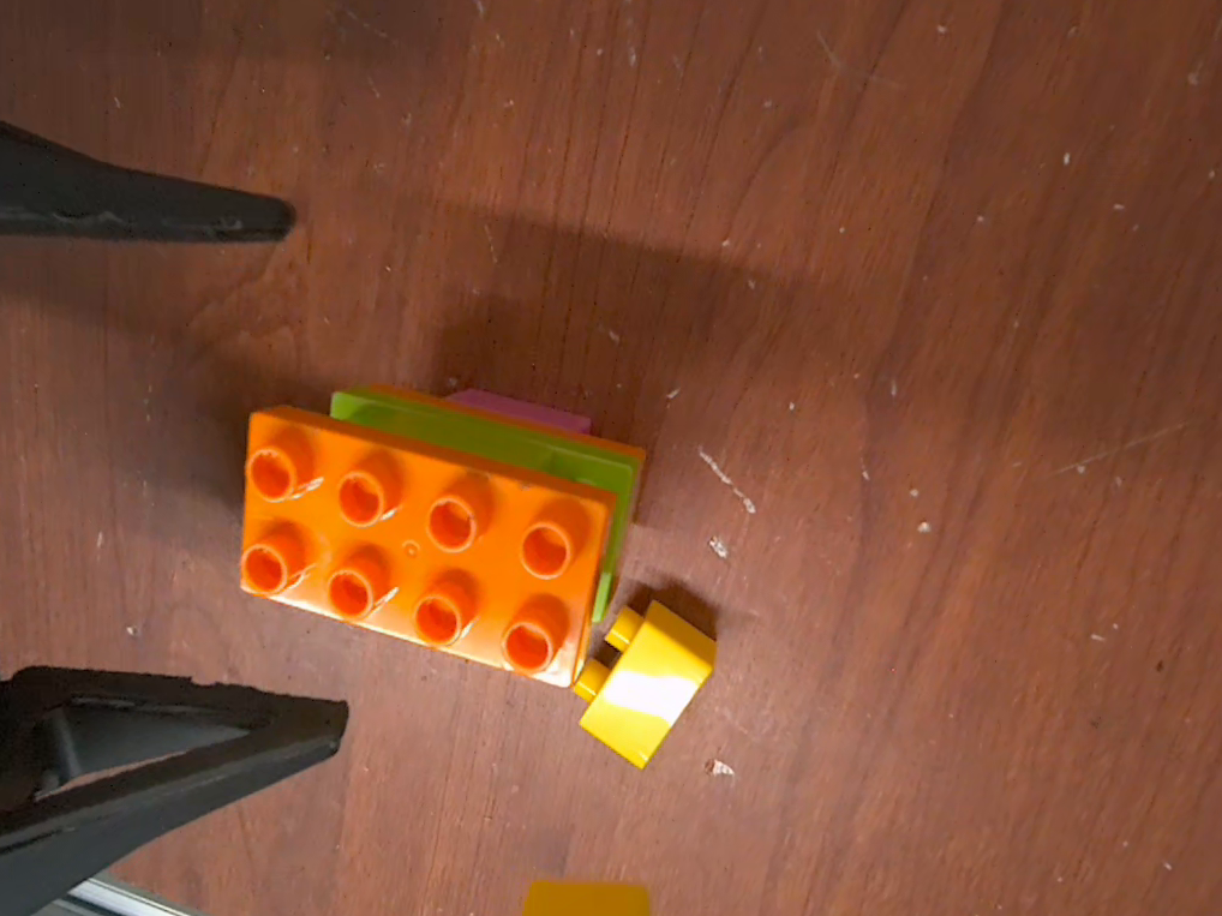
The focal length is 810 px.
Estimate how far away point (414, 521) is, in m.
0.150
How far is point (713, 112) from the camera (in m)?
0.170
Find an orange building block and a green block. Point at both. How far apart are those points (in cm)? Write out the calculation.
Orange building block: at (439, 548), depth ≈ 14.7 cm
Green block: at (616, 462), depth ≈ 16.7 cm
Gap across the image ≈ 3.7 cm
Depth gap = 16.7 - 14.7 = 2.0 cm
Distance = √(gap across the image² + depth gap²) = √(3.7² + 2.0²) = 4.2 cm
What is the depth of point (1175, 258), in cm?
16.0
